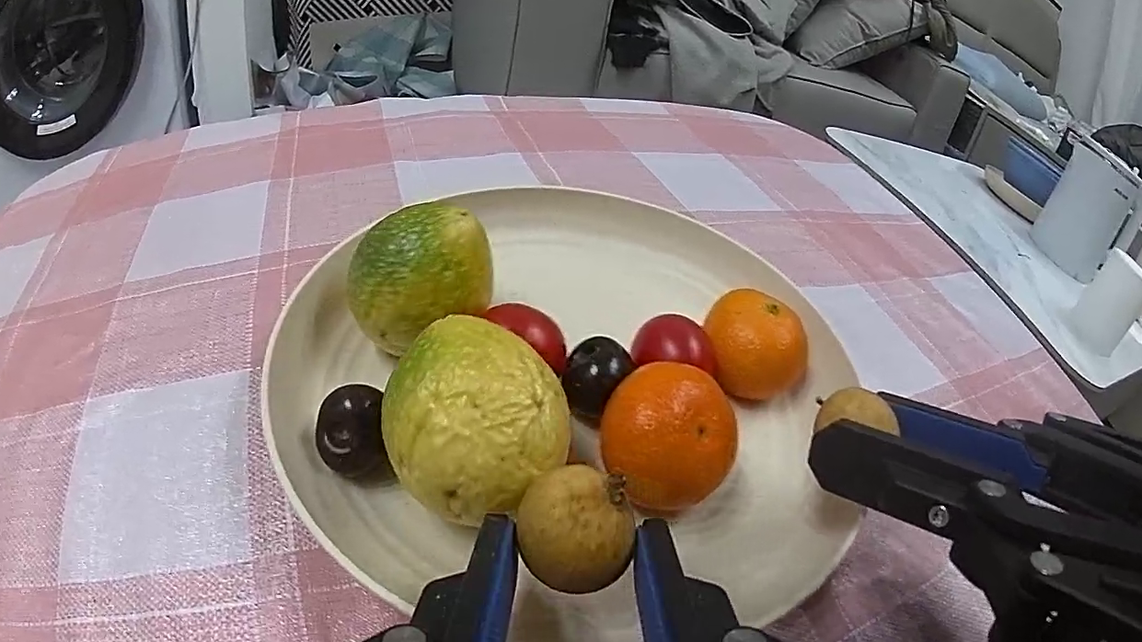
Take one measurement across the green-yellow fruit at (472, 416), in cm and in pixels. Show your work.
Real size ~ 4.4 cm
Edge pixels: (402, 483), (537, 355)
Size in the image = sqrt((537 - 402)**2 + (483 - 355)**2) = 186 px
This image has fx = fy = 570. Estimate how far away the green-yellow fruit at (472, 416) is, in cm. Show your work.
Depth = focal length * real size / size in the image = 570 * 4.4 / 186 = 13.5 cm
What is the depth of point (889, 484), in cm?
11.5
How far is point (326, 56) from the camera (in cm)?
131.2
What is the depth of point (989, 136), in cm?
95.3
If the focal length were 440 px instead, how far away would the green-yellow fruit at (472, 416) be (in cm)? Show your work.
Depth = focal length * real size / size in the image = 440 * 4.4 / 186 = 10.4 cm
